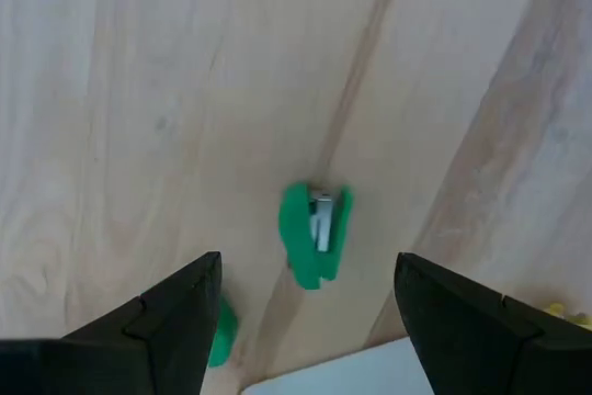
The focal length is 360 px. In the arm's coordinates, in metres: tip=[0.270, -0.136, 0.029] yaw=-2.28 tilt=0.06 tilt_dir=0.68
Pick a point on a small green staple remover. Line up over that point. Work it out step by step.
Small green staple remover: pixel (315, 233)
Going straight down, the gripper lands at: (303, 230)
Gap right in the image ≈ 0.004 m
Gap up in the image ≈ -0.002 m
Image right, in the arm's axes = (cos(yaw), sin(yaw)) = (cos(-2.28), sin(-2.28)) = (-0.651, -0.759)
Image up, in the arm's axes = (-sin(yaw), cos(yaw)) = (0.759, -0.651)
Move = gap right * image right + gap up * image up = 0.004 * (-0.651, -0.759) + (-0.002) * (0.759, -0.651) = (-0.004, -0.002) m
Goal = tip + move = (0.270, -0.136) + (-0.004, -0.002) = (0.266, -0.138) m
Distance to move = sqrt((-0.004)^2 + (-0.002)^2) = 0.004 m
Lined up to begin with (within 0.02 m)? 0.004 < 0.02, so yes
